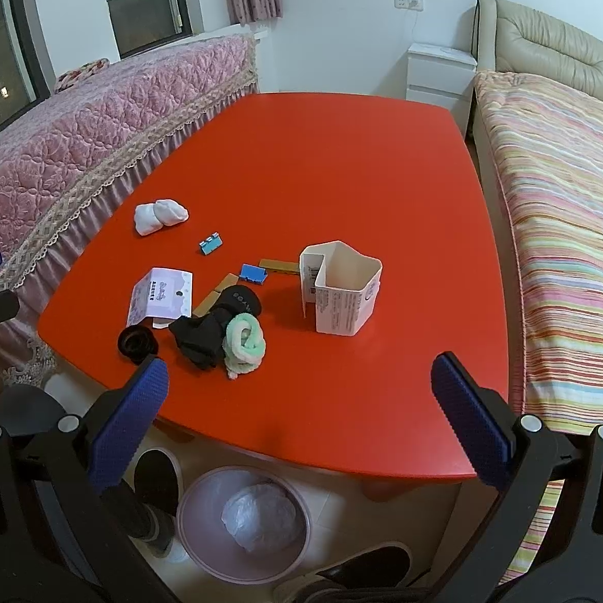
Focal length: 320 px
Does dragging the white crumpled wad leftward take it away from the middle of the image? yes
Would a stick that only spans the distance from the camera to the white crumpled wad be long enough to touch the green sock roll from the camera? yes
